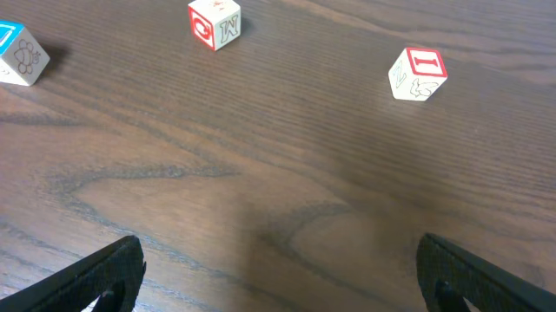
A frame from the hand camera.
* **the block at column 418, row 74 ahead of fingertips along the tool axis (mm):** 149
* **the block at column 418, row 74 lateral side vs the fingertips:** right
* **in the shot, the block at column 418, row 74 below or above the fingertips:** above
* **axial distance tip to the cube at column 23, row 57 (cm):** 13
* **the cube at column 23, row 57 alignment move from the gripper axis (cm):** 18 left, 5 up
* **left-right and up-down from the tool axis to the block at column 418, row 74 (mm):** 108 right, 39 up
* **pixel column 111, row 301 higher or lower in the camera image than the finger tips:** lower
